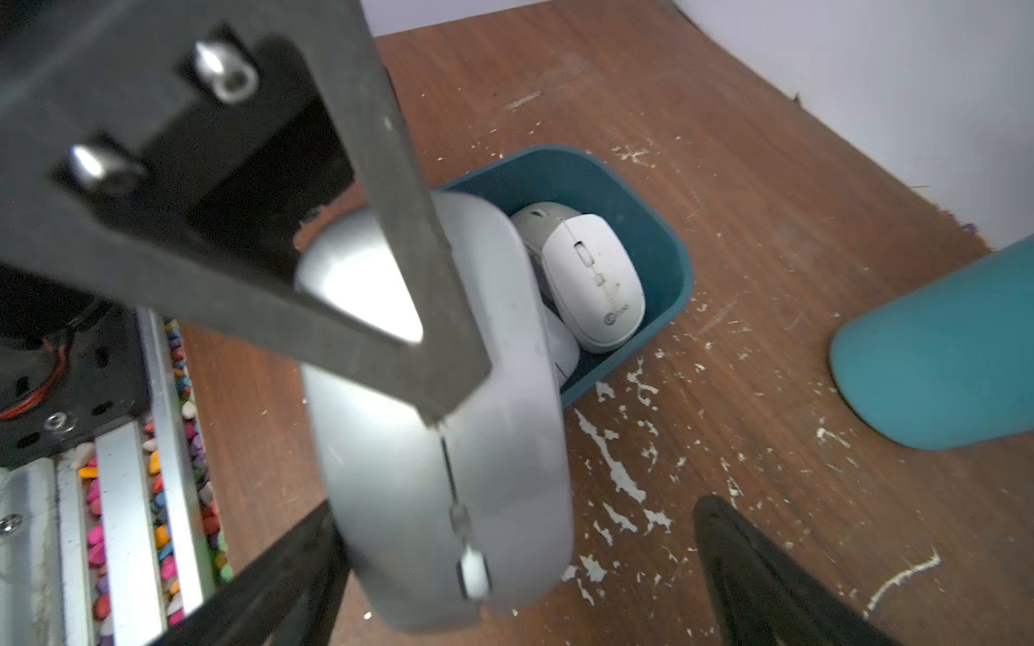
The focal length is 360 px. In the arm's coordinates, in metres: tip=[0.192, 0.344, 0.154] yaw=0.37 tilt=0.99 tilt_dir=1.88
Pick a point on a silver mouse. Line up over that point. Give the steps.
Silver mouse: at (392, 476)
Where the gripper would land: (520, 522)
Error right in the picture ≈ -0.028 m
Error up in the picture ≈ 0.007 m
Picture right, in the arm's axes = (cos(yaw), sin(yaw)) = (cos(0.37), sin(0.37)) = (0.932, 0.362)
Picture up, in the arm's axes = (-sin(yaw), cos(yaw)) = (-0.362, 0.932)
Move = error right × picture right + error up × picture up = -0.028 × (0.932, 0.362) + 0.007 × (-0.362, 0.932) = (-0.029, -0.004) m
Goal = tip + move = (0.192, 0.344) + (-0.029, -0.004) = (0.163, 0.340) m
Distance to move = √((-0.029)² + (-0.004)²) = 0.029 m
Lined up before the move (within 0.02 m)? 0.029 ≥ 0.02, so no
